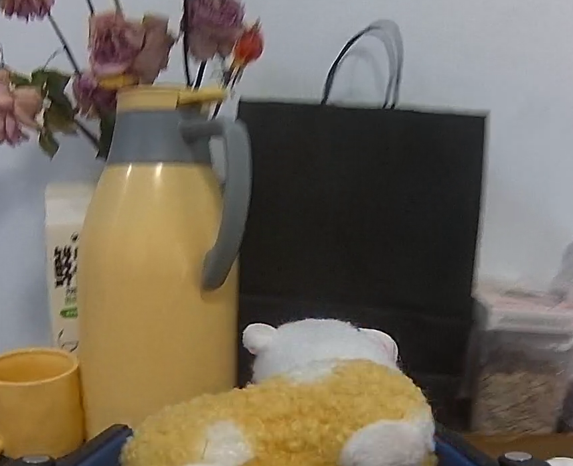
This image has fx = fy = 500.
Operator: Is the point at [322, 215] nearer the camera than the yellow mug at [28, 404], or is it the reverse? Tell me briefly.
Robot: The yellow mug at [28, 404] is nearer the lens.
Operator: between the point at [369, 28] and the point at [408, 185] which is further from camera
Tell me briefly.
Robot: the point at [369, 28]
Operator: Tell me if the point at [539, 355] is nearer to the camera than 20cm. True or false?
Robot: False
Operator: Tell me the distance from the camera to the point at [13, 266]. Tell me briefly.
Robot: The point at [13, 266] sits about 66.9cm away.
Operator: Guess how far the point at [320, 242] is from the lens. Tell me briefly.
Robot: Looks like 49.2cm.
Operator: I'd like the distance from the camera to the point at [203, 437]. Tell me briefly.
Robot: Roughly 10.3cm from the viewpoint.
